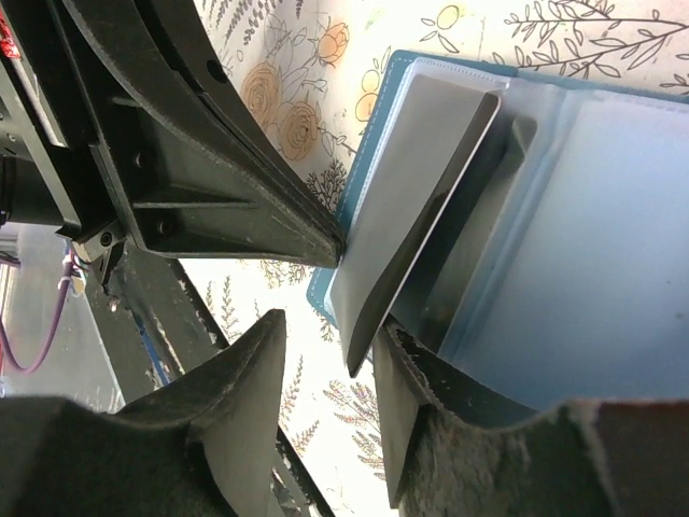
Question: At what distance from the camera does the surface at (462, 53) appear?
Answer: 15.3cm

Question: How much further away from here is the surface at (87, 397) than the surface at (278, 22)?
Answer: 17.9cm

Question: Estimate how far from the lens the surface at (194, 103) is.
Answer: 15.5cm

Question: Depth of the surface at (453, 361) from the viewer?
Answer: 14.2cm

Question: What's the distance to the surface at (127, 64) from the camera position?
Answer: 13.9cm

